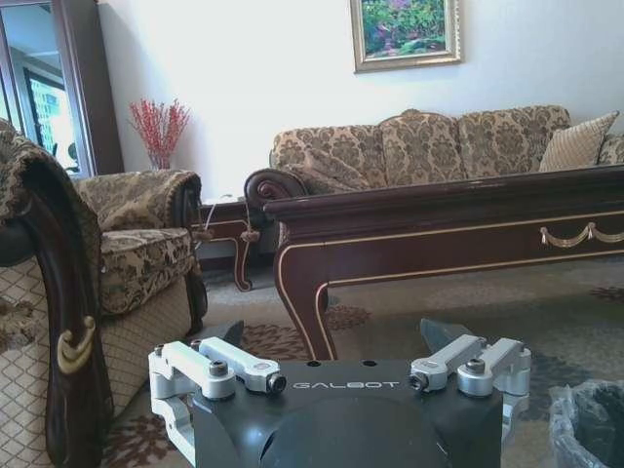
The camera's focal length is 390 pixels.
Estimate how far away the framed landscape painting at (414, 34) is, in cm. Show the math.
True span ~ 76.7 cm
Endpoints: (353, 36), (459, 33)
Span in the image = sqrt((459 - 353)**2 + (36 - 33)**2) = 106 px
Depth = focal length * true span / span in the image = 390 * 76.7 / 106 = 282.2 cm
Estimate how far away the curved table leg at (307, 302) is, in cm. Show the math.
True span ~ 9.6 cm
Endpoints: (285, 305), (327, 300)
Span in the image = sqrt((327 - 285)**2 + (305 - 300)**2) = 42 px
Depth = focal length * true span / span in the image = 390 * 9.6 / 42 = 89.1 cm
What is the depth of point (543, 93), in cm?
283.3
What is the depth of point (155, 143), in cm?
265.0
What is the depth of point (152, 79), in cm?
278.3
